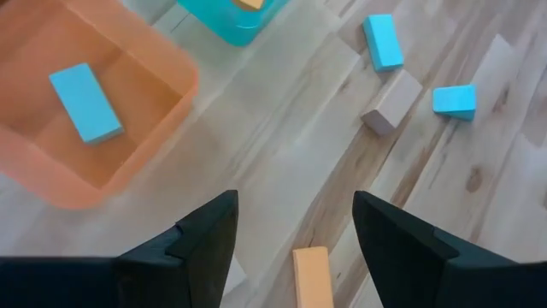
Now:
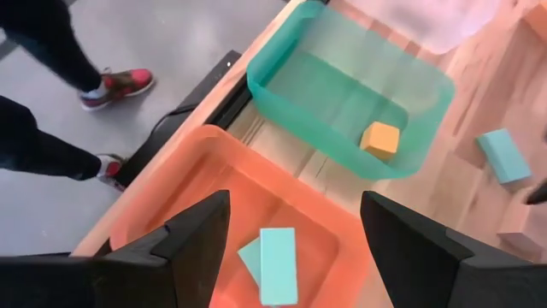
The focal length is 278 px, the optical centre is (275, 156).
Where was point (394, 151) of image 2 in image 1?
[258, 6]
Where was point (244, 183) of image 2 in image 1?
[76, 23]
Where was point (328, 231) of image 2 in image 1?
[176, 90]
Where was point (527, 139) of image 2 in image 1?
[412, 34]
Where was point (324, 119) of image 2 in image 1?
out of view
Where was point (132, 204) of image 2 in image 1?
out of view
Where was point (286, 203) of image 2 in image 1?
[130, 54]
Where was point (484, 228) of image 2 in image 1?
[349, 111]
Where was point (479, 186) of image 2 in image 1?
[354, 71]
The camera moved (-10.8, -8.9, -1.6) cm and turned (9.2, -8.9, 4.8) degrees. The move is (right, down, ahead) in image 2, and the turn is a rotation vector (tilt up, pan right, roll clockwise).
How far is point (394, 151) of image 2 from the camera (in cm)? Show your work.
In image 1: (258, 6)
Lens distortion: small
Without the rotation = (258, 6) rotated by (-9.2, 8.9, -4.8) degrees = (291, 60)
Parallax in x = 291 − 394 = -103 px
Pixels from centre = 291 − 275 = 16 px
Depth = (focal length × move right − pixels from centre × move ahead) / parallax = (278 × (-10.8) − 16 × (-1.6)) / (-103) = (-3002.4 − (-25.6)) / (-103) = -2976.8 / (-103) = 28.9 cm
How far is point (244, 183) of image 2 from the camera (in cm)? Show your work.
In image 1: (76, 23)
Lens distortion: small
Without the rotation = (76, 23) rotated by (-9.2, 8.9, -4.8) degrees = (136, 96)
Parallax in x = 136 − 244 = -108 px
Pixels from centre = 136 − 275 = -139 px
Depth = (focal length × move right − pixels from centre × move ahead) / parallax = (278 × (-10.8) − (-139) × (-1.6)) / (-108) = (-3002.4 − 222.4) / (-108) = -3224.8 / (-108) = 29.9 cm
